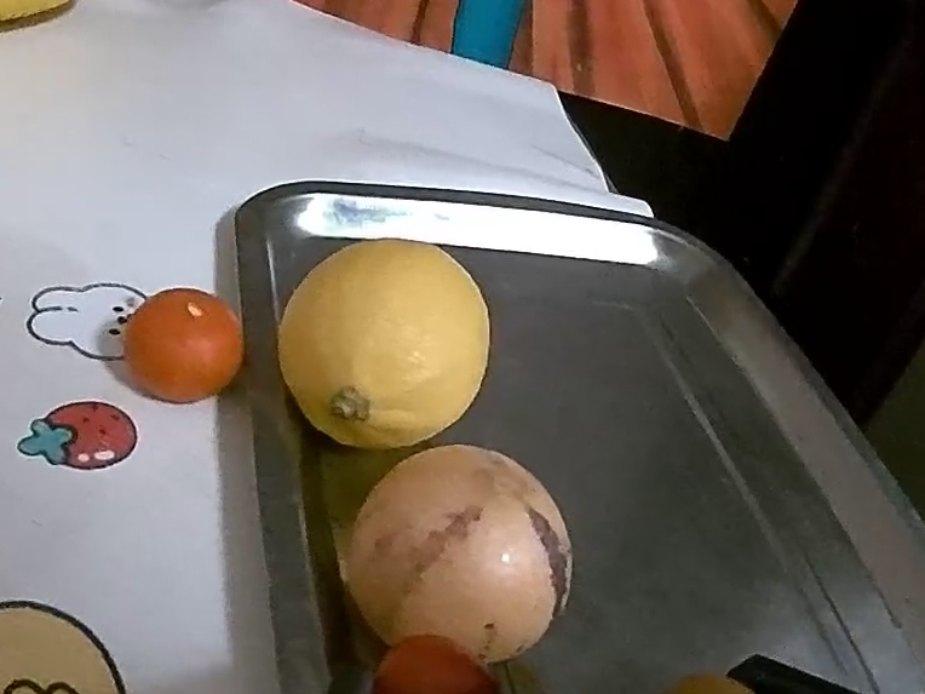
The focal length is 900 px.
Q: To move the white cloth @ (85, 147) farther from the middle of the picture, which way would it have to go, left or right?
A: left
Q: Turn this picture through a half turn: is the white cloth @ (85, 147) then on the right or left of it?
A: right
